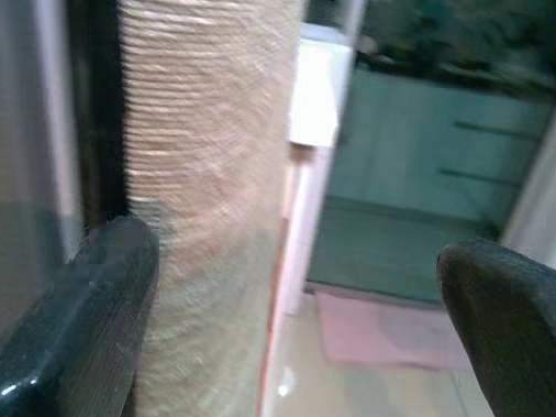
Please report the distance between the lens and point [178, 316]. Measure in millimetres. It's about 122mm away.
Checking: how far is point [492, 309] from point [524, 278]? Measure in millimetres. It's about 10mm.
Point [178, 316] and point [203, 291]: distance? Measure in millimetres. Around 10mm.
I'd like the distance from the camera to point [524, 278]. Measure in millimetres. 74mm from the camera.
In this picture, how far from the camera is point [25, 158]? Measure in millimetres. That's 102mm.
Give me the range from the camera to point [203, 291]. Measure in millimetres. Close to 128mm.
